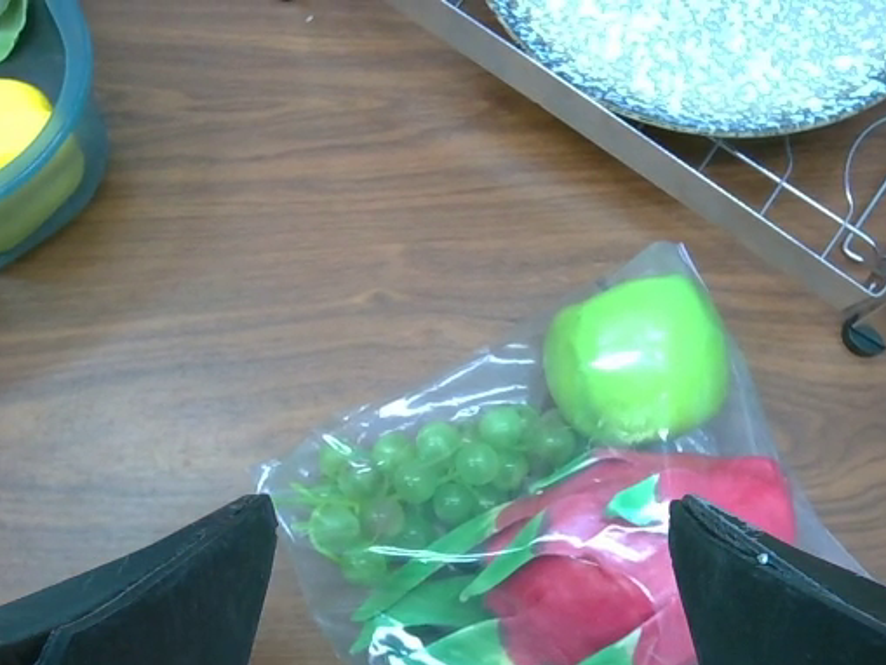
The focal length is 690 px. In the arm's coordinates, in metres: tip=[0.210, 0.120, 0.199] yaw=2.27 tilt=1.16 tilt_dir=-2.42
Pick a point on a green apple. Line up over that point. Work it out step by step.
Green apple: at (636, 356)
Spot straight below the gripper: (484, 562)
Gap right in the picture ≈ 0.060 m
Gap up in the picture ≈ 0.079 m
Picture right, in the arm's axes = (cos(yaw), sin(yaw)) = (cos(2.27), sin(2.27)) = (-0.644, 0.765)
Picture up, in the arm's axes = (-sin(yaw), cos(yaw)) = (-0.765, -0.644)
Move = gap right × picture right + gap up × picture up = 0.060 × (-0.644, 0.765) + 0.079 × (-0.765, -0.644) = (-0.099, -0.005) m
Goal = tip + move = (0.210, 0.120) + (-0.099, -0.005) = (0.111, 0.115) m
Length of the move = √((-0.099)² + (-0.005)²) = 0.099 m
Lined up before the move (within 0.02 m)? 0.099 ≥ 0.02, so no
